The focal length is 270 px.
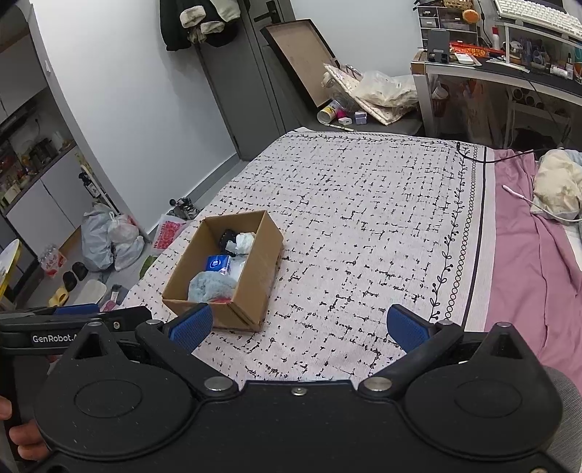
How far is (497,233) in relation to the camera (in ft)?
1.338

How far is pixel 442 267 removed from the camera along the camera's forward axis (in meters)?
0.400

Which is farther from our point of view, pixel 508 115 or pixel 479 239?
pixel 508 115

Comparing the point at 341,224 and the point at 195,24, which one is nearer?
the point at 341,224

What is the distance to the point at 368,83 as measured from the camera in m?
0.881

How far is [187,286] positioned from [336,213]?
332 millimetres

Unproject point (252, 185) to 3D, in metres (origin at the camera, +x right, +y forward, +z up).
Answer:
(-0.128, 0.738, 0.152)

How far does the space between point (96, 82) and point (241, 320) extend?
1.464m

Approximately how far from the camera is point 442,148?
61.1 centimetres

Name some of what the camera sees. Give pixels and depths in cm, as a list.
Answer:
- dark door (233,91): 153.1 cm
- pink sheet (527,255): 34.9 cm
- box (251,291): 40.4 cm

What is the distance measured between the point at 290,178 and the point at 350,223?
0.848ft

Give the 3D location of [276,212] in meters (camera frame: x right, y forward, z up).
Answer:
(-0.051, 0.622, 0.063)

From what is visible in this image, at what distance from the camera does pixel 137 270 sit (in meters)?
1.356

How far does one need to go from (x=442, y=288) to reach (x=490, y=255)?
11.6 centimetres

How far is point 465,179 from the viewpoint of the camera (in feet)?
1.720

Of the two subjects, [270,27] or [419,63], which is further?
[270,27]

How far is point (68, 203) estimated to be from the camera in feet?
5.917

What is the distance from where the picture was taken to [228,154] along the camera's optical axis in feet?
6.175
